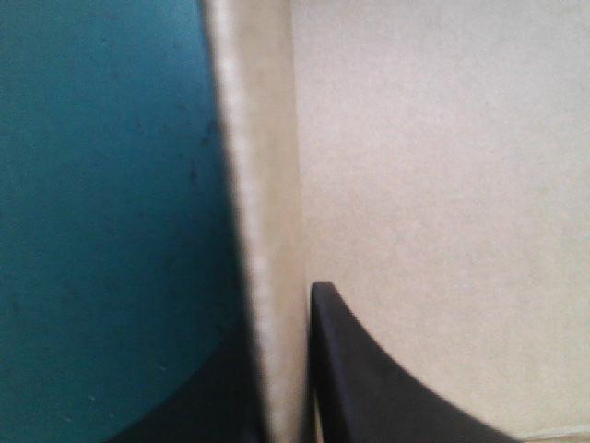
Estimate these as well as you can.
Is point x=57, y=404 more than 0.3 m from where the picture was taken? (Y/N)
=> N.
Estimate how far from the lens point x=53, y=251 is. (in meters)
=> About 0.171 m.
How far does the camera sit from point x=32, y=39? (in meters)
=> About 0.158 m.
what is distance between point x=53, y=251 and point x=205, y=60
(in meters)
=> About 0.090 m.
